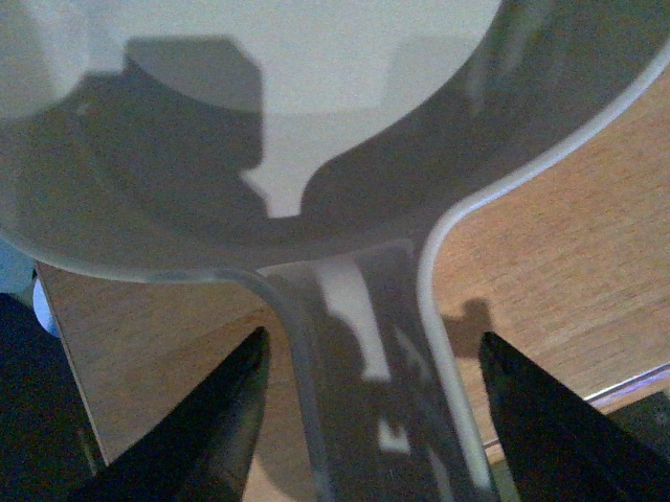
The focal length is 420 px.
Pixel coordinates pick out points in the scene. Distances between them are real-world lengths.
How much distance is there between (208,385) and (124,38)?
0.510 feet

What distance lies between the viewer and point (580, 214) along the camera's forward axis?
147 mm

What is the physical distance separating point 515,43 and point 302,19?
0.080m

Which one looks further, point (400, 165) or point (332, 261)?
point (400, 165)

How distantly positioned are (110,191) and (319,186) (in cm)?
7.8

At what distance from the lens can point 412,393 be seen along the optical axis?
0.082 meters

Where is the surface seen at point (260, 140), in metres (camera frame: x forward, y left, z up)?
(0.160, 0.028, 0.044)

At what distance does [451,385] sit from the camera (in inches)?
3.06

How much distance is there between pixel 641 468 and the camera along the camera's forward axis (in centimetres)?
6.3

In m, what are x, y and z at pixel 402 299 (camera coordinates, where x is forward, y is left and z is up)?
(0.086, -0.014, -0.009)

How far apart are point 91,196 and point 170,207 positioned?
27mm

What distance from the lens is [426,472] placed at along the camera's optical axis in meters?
0.078

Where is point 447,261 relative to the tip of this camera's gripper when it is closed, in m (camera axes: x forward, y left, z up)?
(0.048, -0.032, 0.020)

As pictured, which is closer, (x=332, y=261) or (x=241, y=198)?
(x=332, y=261)

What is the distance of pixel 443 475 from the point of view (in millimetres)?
76

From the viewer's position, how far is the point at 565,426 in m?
0.071

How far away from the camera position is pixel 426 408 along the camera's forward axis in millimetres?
80

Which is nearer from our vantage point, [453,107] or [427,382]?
[427,382]

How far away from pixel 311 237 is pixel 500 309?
0.071 metres

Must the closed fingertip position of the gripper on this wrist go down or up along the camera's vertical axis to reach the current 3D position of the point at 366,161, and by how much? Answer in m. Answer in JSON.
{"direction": "up", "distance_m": 0.056}

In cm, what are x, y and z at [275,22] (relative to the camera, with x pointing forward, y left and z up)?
(16.3, 2.3, 9.2)

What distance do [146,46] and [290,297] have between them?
139 mm

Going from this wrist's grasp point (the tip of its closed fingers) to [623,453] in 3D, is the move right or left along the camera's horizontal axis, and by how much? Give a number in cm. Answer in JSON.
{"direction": "right", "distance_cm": 3.7}

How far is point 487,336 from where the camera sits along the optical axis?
0.100 m

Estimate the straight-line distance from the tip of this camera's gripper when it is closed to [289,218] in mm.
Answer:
69
